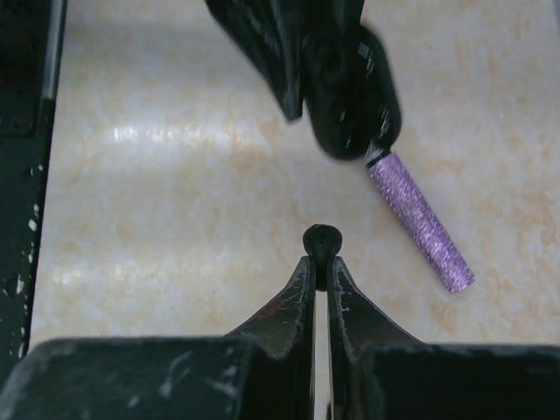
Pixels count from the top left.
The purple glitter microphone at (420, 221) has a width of 4 cm.
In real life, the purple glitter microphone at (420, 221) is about 18 cm long.
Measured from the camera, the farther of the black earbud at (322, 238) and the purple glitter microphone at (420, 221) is the purple glitter microphone.
